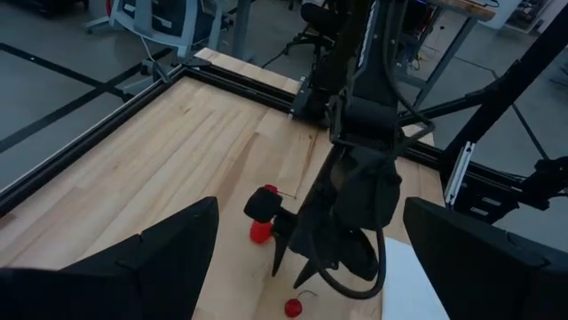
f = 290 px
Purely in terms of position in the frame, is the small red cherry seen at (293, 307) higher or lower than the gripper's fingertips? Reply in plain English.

The small red cherry seen at (293, 307) is lower in the frame.

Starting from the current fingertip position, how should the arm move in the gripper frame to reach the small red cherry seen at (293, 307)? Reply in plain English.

To get to the small red cherry seen at (293, 307): 0.0 inches to the left, 11.0 inches down and 8.7 inches forward.

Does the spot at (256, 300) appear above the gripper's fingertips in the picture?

No.

